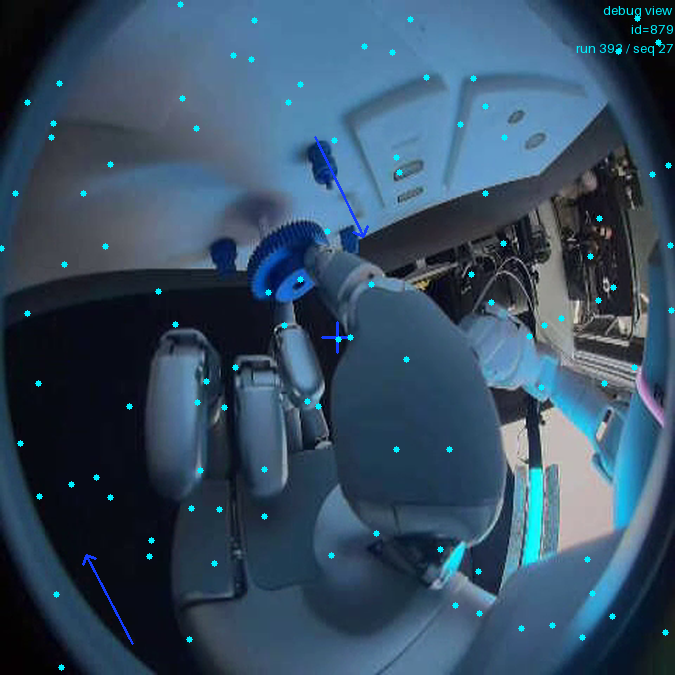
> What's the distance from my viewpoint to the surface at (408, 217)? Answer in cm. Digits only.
21.1
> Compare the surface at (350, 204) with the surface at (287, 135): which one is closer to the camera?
surface at (287, 135)
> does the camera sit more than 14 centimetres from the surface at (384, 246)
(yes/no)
yes
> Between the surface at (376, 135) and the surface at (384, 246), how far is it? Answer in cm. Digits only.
24.5
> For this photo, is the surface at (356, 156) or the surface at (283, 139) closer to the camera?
surface at (283, 139)
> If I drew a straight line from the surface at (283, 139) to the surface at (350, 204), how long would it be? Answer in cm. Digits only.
9.2
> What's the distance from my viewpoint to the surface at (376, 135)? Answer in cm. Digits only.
7.9
